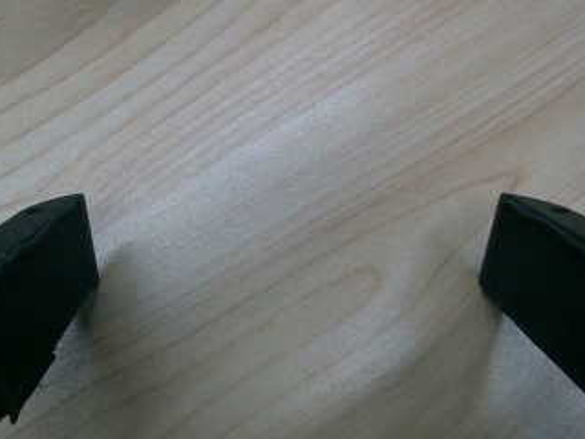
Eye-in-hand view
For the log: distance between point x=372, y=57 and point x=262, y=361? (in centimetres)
~9 centimetres.
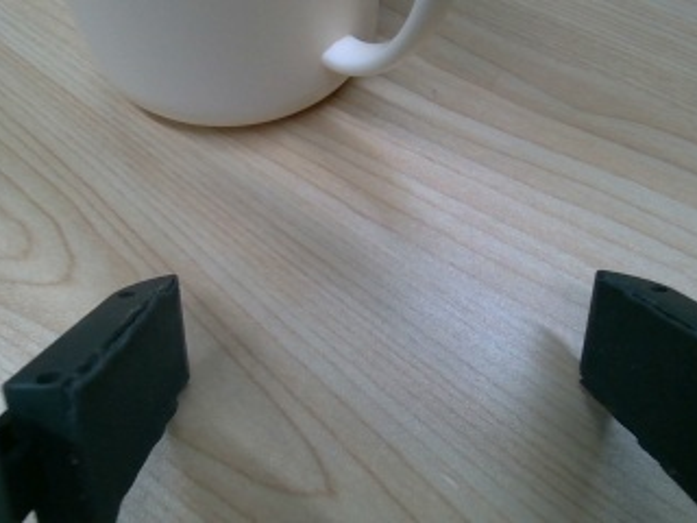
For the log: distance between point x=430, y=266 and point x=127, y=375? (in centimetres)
~7 centimetres.
